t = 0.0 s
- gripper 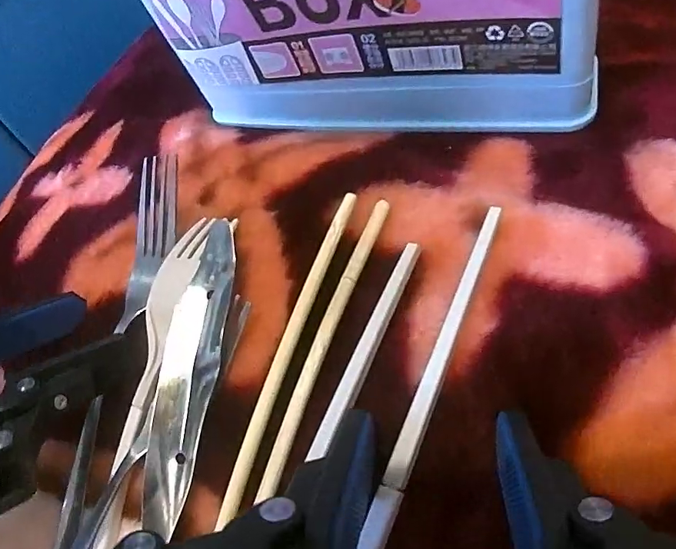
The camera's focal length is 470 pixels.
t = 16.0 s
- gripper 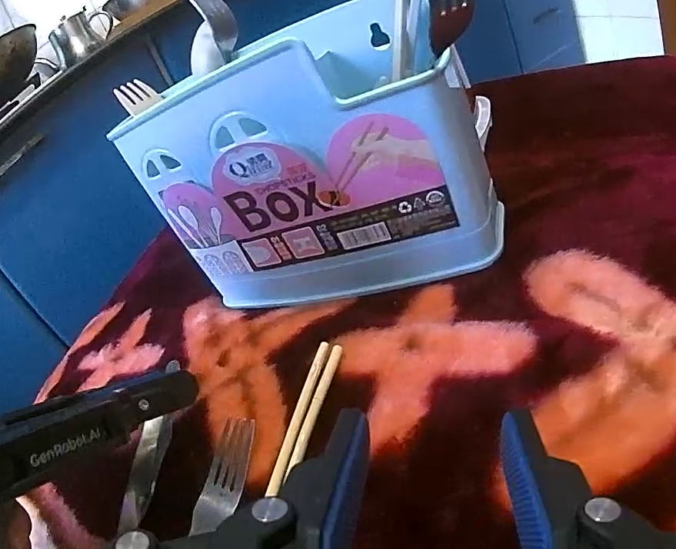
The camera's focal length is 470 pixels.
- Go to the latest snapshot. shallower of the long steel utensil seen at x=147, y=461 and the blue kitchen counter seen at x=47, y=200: the long steel utensil
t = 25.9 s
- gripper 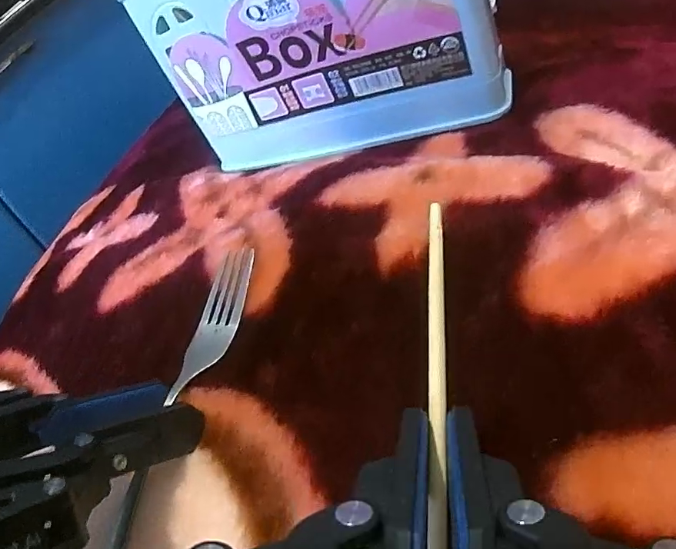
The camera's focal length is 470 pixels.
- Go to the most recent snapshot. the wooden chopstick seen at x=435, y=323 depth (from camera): 0.134 m
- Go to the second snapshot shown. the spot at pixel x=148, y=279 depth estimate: 0.416 m
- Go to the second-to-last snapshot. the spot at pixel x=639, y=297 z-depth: 0.173 m
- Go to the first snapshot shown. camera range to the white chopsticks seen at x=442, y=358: 0.123 m
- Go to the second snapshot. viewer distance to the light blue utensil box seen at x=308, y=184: 0.224 m
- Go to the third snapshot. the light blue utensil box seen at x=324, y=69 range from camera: 0.226 m
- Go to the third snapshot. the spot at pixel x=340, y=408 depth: 0.142 m
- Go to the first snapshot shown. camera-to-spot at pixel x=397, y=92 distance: 0.174 m
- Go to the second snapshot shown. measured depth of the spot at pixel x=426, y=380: 0.188 m
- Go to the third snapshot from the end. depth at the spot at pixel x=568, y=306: 0.122 m
